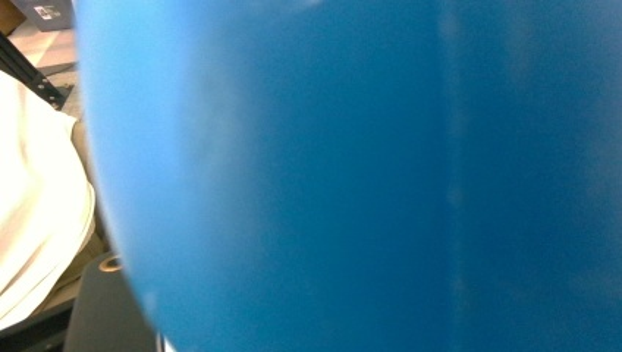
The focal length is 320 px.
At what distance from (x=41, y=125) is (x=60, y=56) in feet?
5.464

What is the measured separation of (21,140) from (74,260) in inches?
4.94

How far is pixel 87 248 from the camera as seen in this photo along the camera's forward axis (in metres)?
0.322

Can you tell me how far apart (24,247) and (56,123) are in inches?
5.51

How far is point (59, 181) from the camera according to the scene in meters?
0.307

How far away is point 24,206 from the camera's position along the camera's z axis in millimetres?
277

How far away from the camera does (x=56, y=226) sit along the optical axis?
11.36 inches

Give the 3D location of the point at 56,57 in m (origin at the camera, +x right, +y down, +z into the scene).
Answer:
(-1.262, -0.584, 1.571)

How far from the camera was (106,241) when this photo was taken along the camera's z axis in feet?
1.149

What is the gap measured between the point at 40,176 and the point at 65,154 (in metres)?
0.033

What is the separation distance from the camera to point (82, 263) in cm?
31.8

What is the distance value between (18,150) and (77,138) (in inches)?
2.32

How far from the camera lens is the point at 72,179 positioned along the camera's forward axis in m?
0.314

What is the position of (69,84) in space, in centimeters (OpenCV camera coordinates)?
(-107.2, -40.6, 140.7)

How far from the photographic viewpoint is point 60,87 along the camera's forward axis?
1.391 meters

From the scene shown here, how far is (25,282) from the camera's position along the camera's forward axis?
0.261 metres

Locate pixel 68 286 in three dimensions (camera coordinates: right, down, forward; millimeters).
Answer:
(-224, 103, 292)
